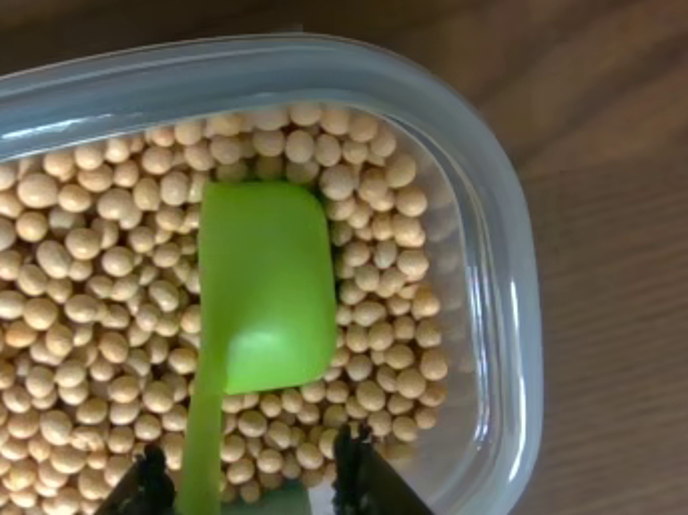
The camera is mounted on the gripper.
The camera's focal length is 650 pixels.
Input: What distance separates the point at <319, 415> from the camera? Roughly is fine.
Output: Approx. 16 centimetres
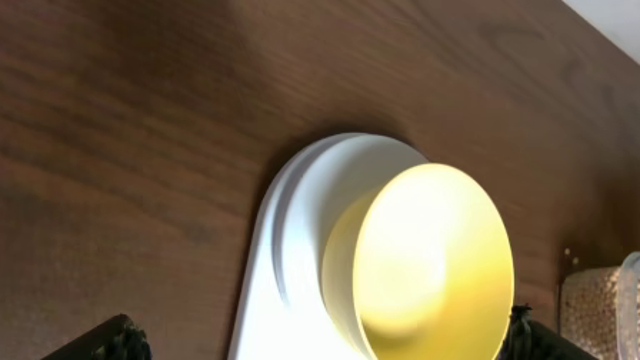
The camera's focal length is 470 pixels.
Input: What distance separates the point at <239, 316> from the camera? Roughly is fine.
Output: Approx. 25 centimetres
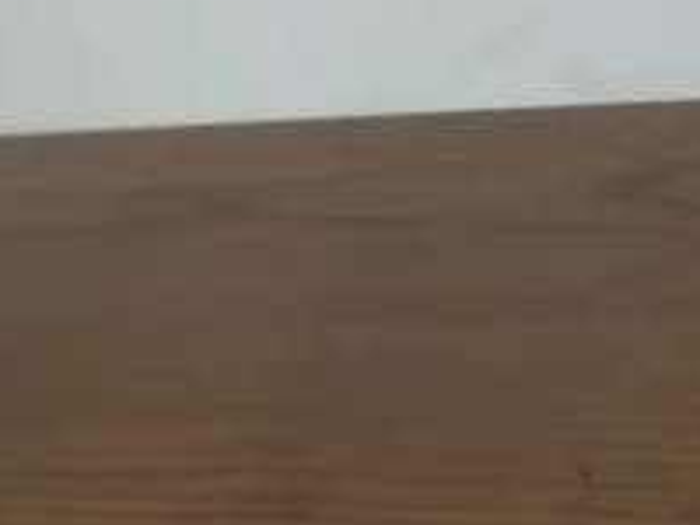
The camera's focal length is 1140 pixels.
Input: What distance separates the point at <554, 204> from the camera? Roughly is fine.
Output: Approx. 51 centimetres
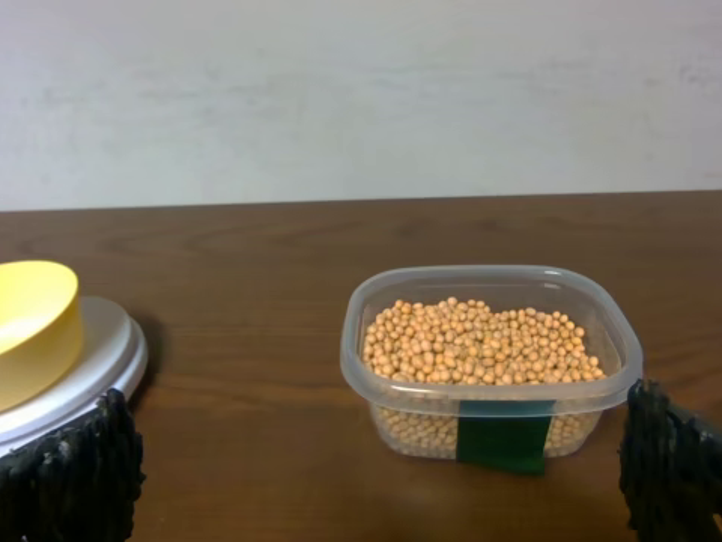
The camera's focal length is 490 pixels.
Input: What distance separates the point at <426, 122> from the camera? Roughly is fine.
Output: Approx. 56 centimetres
